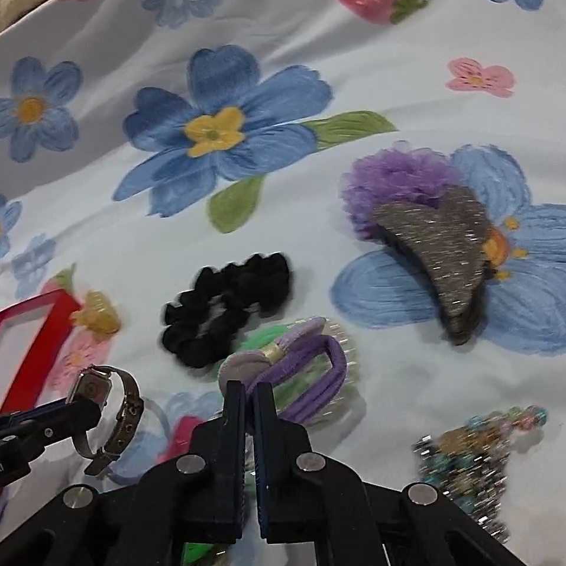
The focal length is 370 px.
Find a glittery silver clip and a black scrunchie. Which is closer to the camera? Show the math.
Glittery silver clip: pixel (444, 239), depth: about 15.6 cm
Black scrunchie: pixel (260, 282), depth: about 20.8 cm
Comparison: 15.6 < 20.8
Closer: glittery silver clip
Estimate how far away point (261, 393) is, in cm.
11.7
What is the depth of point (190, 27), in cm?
37.5
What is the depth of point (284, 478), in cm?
7.7
